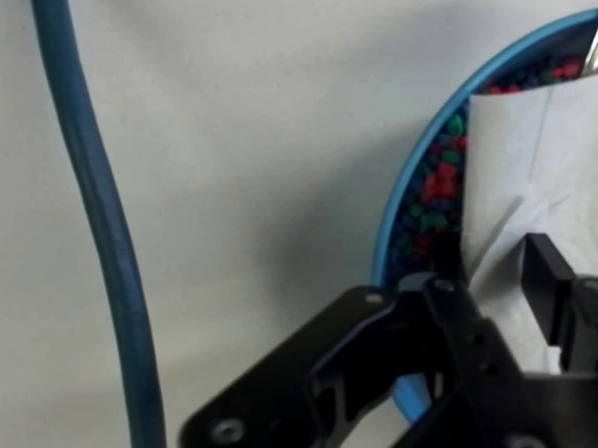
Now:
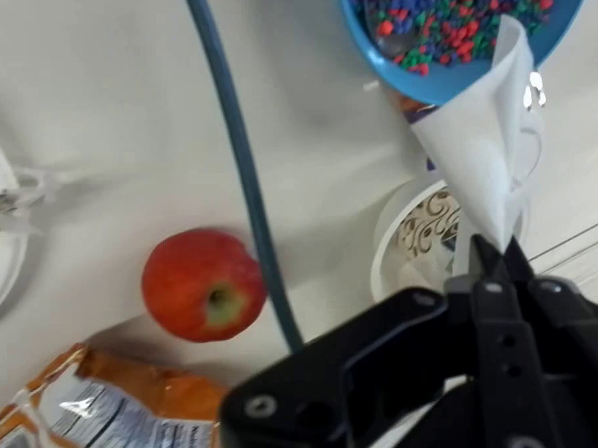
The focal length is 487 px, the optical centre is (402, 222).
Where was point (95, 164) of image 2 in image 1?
out of view
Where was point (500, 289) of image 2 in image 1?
on the gripper
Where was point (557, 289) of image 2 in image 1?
on the gripper
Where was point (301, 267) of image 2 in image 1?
out of view
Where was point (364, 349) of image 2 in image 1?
on the gripper
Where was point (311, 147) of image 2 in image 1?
out of view
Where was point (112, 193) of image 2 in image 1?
out of view
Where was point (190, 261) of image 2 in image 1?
out of view
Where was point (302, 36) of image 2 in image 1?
hidden
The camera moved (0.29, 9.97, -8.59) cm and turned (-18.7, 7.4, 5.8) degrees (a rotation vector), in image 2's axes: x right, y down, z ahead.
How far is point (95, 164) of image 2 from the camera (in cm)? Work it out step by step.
Same point in image 1: out of view, so can't triangulate
Estimated depth ~ 28.3 cm
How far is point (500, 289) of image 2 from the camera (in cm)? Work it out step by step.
Same point in image 1: it moves with the camera, so can't triangulate
Estimated depth ~ 12.6 cm
